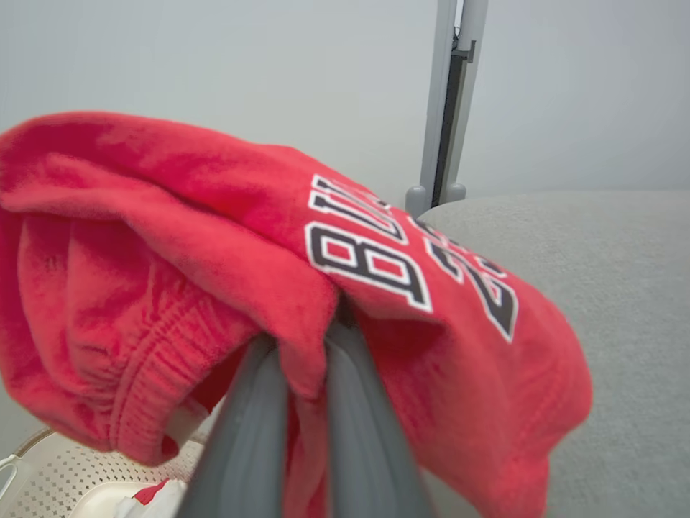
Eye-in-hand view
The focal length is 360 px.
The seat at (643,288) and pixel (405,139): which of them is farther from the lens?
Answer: pixel (405,139)
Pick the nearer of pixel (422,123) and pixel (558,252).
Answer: pixel (558,252)
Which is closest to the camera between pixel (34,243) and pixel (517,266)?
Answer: pixel (34,243)
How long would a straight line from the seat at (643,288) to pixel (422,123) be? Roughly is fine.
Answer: 0.46 metres
